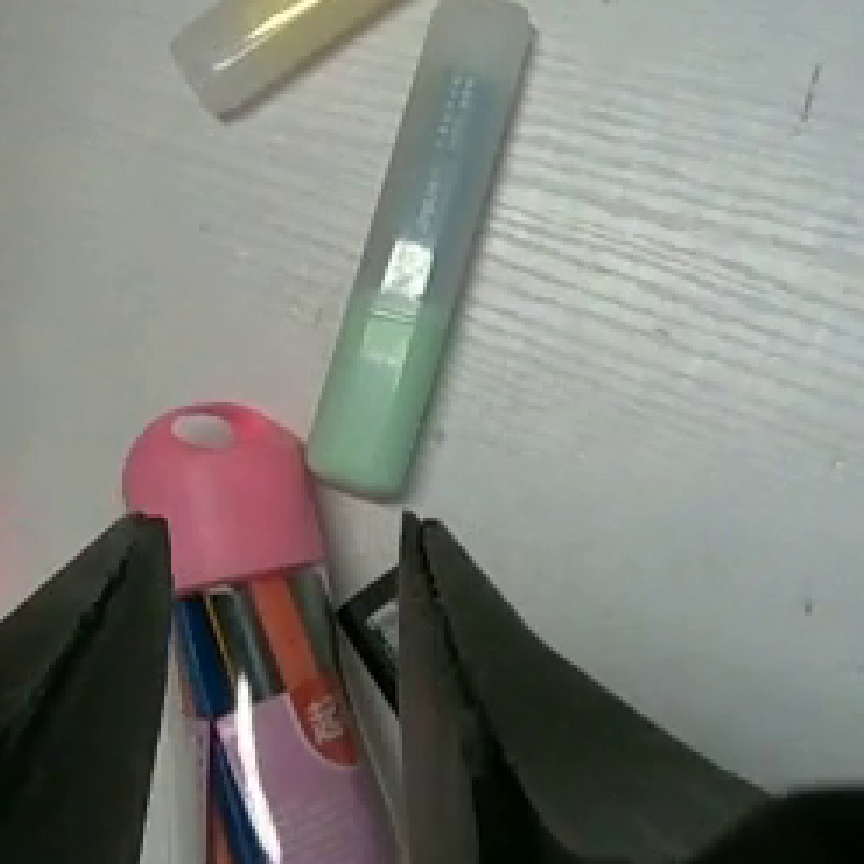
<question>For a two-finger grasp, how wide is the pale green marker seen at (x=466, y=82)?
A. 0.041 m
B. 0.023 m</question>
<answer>B.</answer>
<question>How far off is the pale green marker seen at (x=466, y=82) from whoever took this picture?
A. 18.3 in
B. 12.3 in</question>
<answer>B.</answer>
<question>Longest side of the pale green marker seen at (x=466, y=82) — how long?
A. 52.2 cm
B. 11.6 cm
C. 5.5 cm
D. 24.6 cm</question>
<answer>B.</answer>
